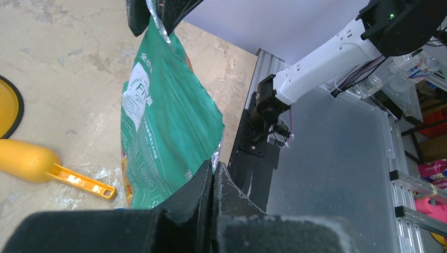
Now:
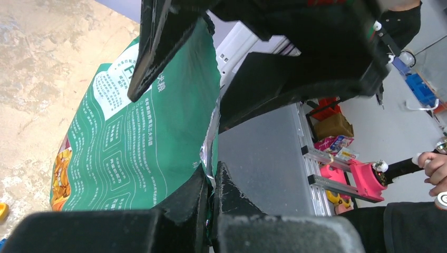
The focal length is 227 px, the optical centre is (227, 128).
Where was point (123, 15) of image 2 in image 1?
[210, 34]
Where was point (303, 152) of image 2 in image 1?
[391, 177]
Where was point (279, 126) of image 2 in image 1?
[362, 144]
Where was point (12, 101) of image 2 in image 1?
hidden
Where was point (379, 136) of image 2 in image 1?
out of view
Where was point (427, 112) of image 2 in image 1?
out of view
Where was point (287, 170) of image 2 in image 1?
[366, 195]
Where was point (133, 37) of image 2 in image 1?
[217, 53]
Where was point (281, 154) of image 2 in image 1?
[362, 176]
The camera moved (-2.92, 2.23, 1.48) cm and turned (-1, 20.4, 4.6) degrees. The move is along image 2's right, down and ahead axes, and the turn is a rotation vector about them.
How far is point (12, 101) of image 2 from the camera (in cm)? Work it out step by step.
Same point in image 1: hidden, so can't triangulate
Depth by eye ≈ 39.1 cm
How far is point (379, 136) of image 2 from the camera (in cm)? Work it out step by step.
Same point in image 1: out of view, so can't triangulate
Depth by eye ≈ 238.8 cm
